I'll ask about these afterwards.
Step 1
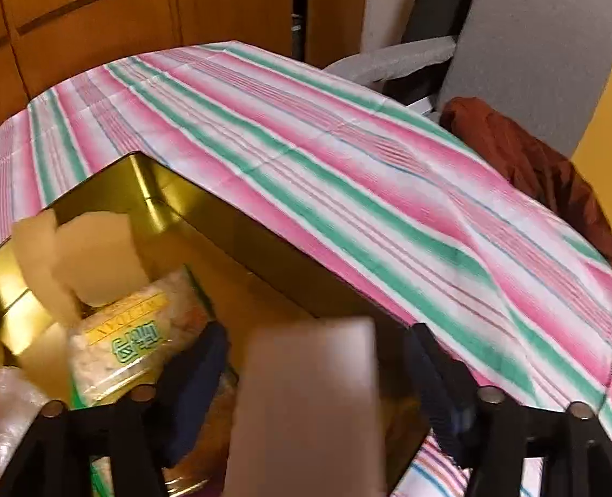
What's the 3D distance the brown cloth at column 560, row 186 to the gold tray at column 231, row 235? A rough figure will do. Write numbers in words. Three hundred seventy-seven millimetres
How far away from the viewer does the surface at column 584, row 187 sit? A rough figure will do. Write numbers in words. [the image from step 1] Two hundred eighty-seven millimetres
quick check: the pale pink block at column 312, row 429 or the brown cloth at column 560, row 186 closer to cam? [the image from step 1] The pale pink block
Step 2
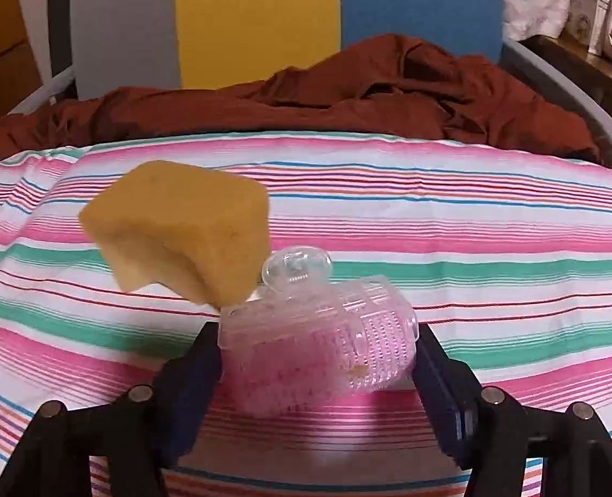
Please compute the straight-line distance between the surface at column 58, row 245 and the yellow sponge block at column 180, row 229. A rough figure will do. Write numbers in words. One hundred thirty-two millimetres
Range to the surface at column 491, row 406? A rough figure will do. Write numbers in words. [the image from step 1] Sixty-six millimetres
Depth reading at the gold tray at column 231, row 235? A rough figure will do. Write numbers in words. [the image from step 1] Two hundred seven millimetres
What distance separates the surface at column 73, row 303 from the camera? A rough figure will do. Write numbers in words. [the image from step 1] One hundred seventy-five millimetres
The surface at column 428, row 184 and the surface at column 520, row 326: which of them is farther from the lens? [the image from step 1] The surface at column 428, row 184
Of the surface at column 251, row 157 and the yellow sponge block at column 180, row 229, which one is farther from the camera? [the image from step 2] The surface at column 251, row 157
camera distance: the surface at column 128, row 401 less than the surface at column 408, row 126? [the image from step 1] Yes
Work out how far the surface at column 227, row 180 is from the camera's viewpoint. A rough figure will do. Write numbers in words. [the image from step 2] One hundred thirty millimetres
